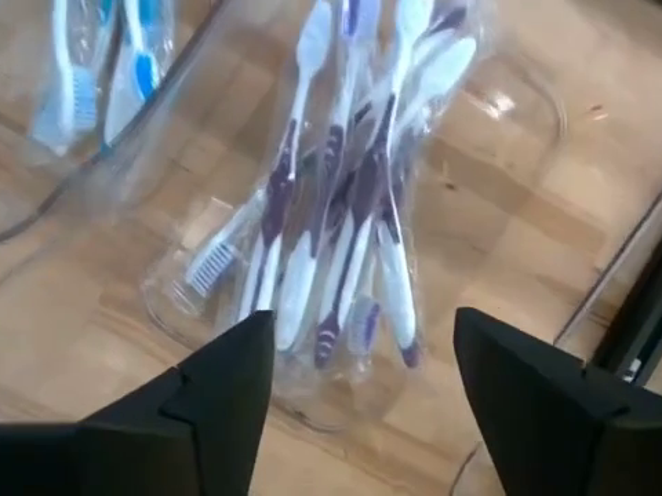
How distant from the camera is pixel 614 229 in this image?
0.783ft

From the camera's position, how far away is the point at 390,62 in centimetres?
19.1

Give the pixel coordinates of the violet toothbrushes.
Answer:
(335, 236)

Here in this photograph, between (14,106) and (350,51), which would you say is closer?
(350,51)

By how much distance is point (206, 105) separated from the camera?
0.744ft

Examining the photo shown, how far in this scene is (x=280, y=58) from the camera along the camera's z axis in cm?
22.7

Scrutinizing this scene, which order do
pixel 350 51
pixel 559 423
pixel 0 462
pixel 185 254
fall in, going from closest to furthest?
pixel 0 462
pixel 559 423
pixel 350 51
pixel 185 254

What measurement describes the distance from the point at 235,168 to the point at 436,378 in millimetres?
149

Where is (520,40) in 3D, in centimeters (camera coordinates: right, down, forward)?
(10.1, -11.0, 23.5)

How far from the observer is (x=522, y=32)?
235 millimetres

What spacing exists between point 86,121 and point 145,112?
35 millimetres

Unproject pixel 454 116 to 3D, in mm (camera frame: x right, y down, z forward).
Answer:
(65, -70, 235)

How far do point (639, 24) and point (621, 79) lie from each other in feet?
0.101

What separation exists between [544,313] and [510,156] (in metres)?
0.086

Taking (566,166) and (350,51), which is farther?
(566,166)

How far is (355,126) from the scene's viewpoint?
0.618ft

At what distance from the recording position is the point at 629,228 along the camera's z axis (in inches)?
9.39

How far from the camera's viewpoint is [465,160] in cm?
23.7

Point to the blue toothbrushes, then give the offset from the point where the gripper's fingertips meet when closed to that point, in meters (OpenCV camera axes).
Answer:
(87, 83), offset (-0.116, -0.090, 0.083)
